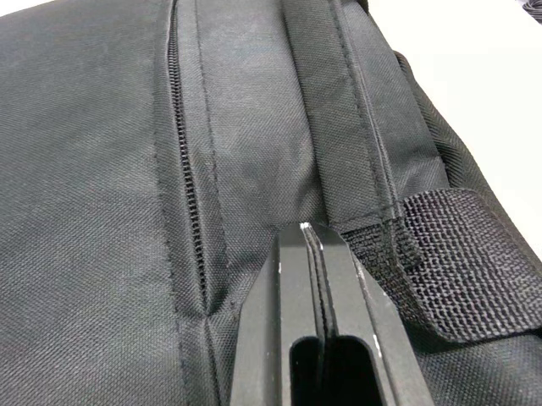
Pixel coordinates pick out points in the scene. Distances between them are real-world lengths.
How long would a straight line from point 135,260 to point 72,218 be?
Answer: About 1.0 inches, straight-line.
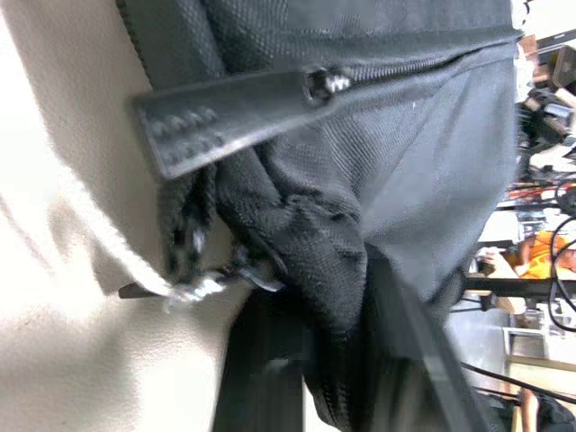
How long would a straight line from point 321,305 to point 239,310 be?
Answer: About 0.6 inches, straight-line.
